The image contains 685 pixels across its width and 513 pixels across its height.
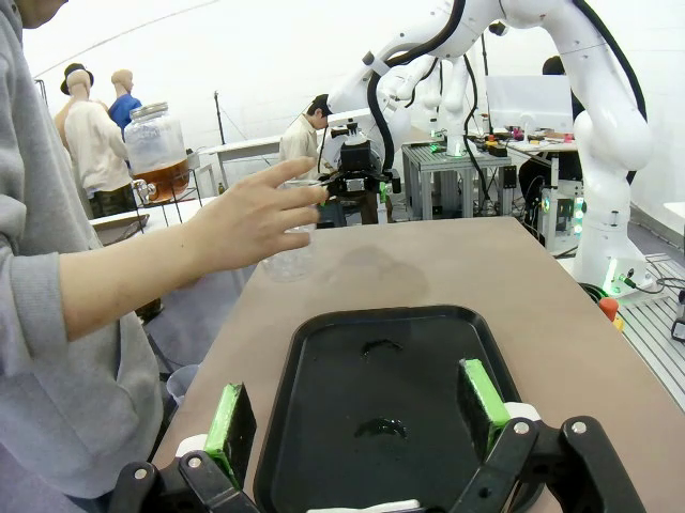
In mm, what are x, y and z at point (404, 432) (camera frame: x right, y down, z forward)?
(61, 172, 367)

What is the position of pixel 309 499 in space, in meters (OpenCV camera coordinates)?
(-0.031, 0.214, 0.306)

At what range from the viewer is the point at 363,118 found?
64.9 cm

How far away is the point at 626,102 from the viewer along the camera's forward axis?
508 millimetres

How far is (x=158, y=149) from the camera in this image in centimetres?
89.7

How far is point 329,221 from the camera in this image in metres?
2.645

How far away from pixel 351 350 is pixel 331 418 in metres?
0.121

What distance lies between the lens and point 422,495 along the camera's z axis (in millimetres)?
297

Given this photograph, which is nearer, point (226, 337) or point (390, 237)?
point (226, 337)

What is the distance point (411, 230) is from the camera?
0.860 metres

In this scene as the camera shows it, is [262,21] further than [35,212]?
Yes

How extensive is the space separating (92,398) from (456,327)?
19.35 inches

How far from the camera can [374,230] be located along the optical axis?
886mm

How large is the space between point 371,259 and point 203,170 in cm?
306.1

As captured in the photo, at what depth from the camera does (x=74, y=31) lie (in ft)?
9.672

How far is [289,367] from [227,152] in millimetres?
3206

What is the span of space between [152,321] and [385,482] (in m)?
2.365

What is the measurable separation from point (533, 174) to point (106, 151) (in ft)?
9.335

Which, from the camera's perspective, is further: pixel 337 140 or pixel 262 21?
pixel 262 21

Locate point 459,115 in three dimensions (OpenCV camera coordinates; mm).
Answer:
(686, -878, 2127)

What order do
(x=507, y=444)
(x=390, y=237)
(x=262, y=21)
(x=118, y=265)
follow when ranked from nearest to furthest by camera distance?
(x=507, y=444) → (x=118, y=265) → (x=390, y=237) → (x=262, y=21)

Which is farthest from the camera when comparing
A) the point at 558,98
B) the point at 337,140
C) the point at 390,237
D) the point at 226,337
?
the point at 558,98

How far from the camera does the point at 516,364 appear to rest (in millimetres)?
435
